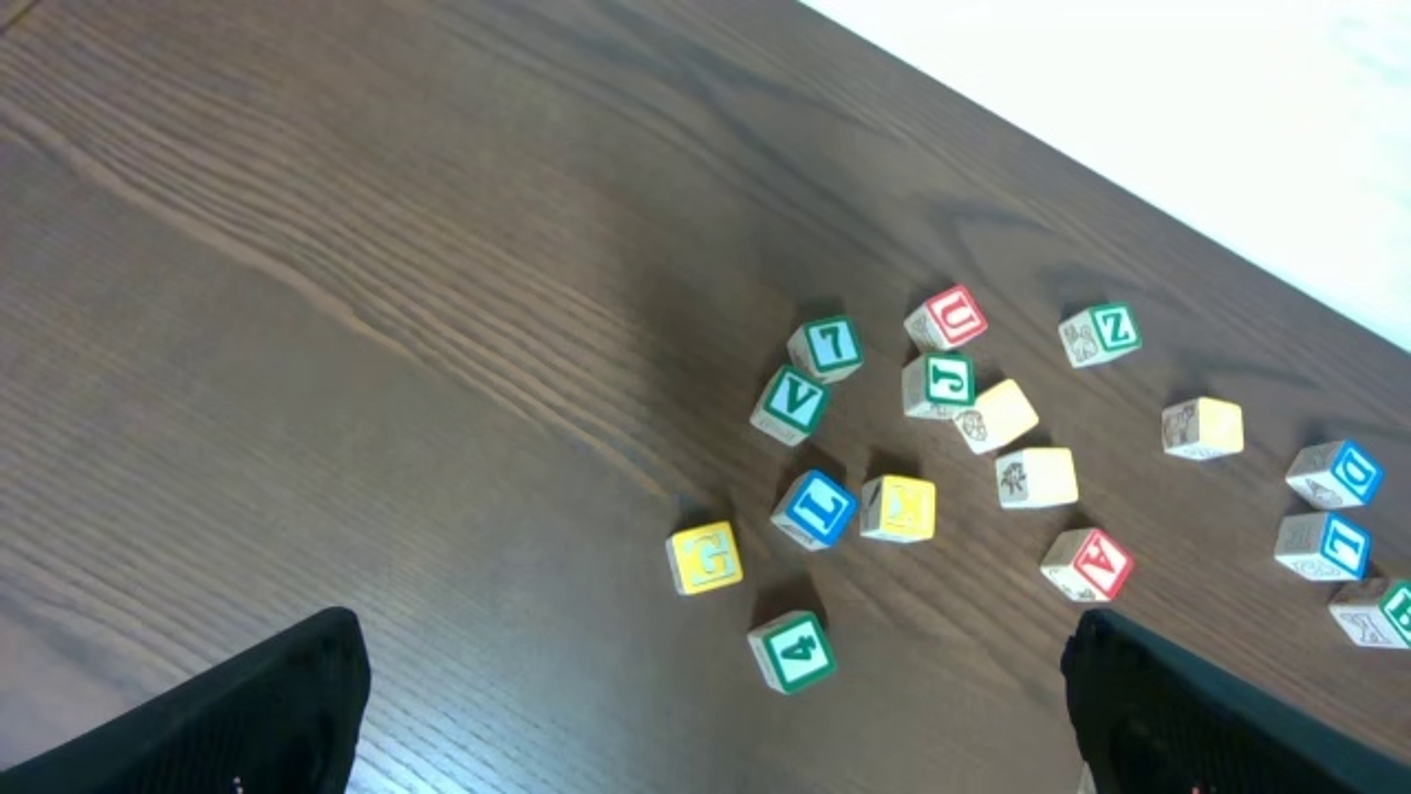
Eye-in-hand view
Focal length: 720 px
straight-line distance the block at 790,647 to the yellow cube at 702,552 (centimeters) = 6.3
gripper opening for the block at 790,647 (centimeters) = 3.5
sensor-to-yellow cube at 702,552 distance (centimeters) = 35.4
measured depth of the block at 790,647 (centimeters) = 35.0
